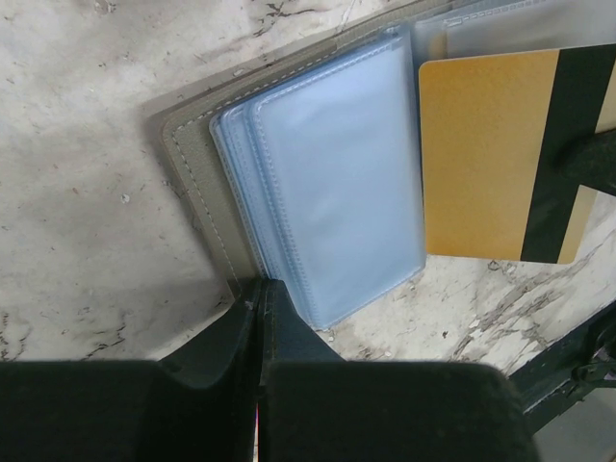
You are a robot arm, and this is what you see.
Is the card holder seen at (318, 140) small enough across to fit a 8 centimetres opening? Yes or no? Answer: yes
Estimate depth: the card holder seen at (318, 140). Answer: The card holder seen at (318, 140) sits about 125 millimetres away.
